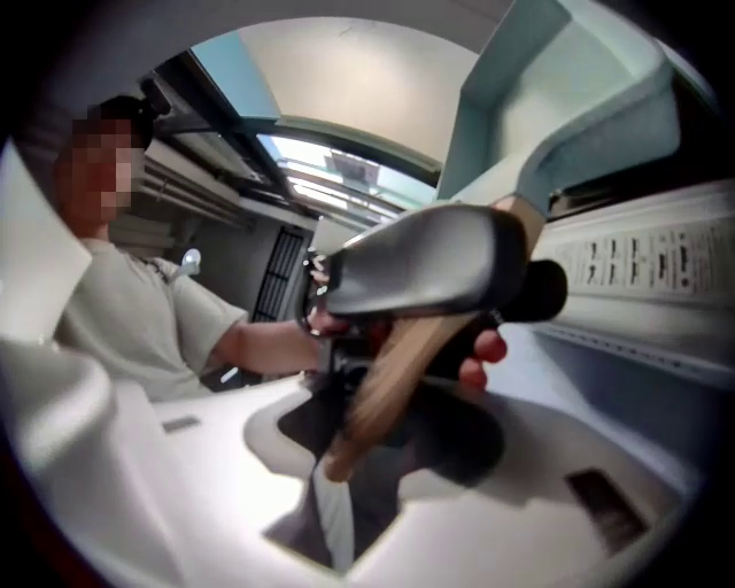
Compare the depth of point (272, 216) and point (314, 195); which is closer to the camera? point (314, 195)
Check whether the distance from the camera to point (279, 225) exceeds 7 m. no
What's the distance to point (402, 137) from the camera position in m? about 0.85 m
Roughly how far is point (402, 137) from point (229, 300) in the actual scene in m? about 5.85 m
depth from camera for point (333, 201)
Report lengths in m. about 2.23 m
How far away from the viewer does point (229, 300) sit in m? about 4.43 m
